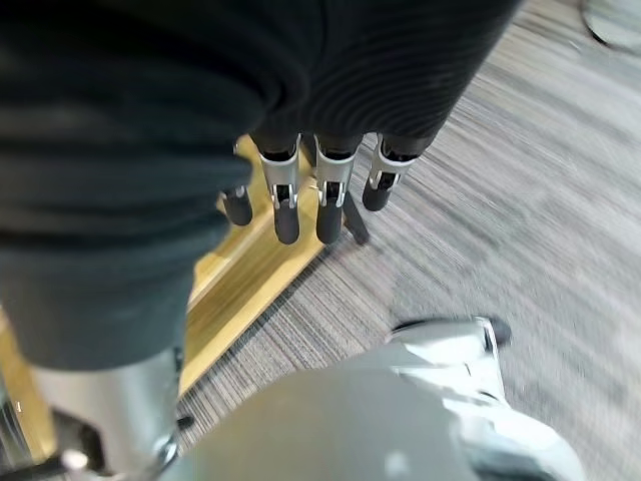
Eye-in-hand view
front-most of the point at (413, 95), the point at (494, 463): the point at (413, 95)
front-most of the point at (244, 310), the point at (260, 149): the point at (260, 149)
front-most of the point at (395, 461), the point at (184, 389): the point at (395, 461)
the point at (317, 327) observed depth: 0.595 metres
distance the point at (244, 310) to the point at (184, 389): 0.182 metres
